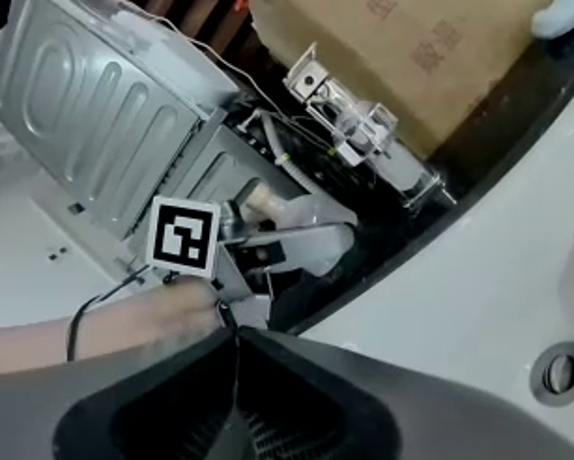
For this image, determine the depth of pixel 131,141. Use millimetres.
600 millimetres.
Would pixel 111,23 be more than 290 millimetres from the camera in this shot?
Yes.
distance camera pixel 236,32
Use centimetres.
170.9 centimetres.
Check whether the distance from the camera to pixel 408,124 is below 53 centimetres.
Yes.
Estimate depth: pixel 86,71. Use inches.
20.6 inches.
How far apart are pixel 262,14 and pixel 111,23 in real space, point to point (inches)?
22.5 inches.
